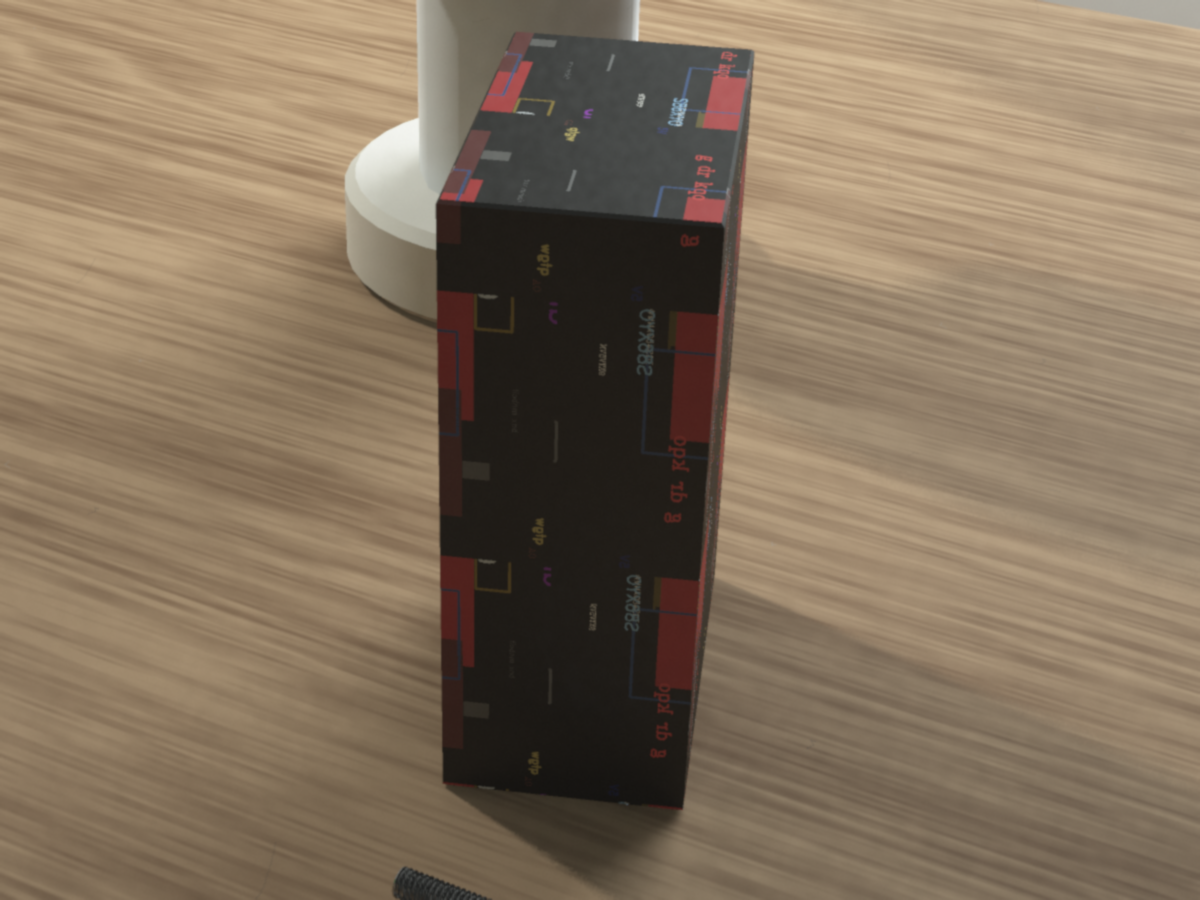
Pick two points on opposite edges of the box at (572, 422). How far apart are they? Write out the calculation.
Real size ≈ 18.9 cm
Edges: (544, 794), (602, 38)
Size in pixels = √((602 − 544)² + (794 − 38)²) = 758 px
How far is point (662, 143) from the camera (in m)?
0.454
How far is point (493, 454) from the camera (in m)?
0.457
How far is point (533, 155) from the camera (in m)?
0.446
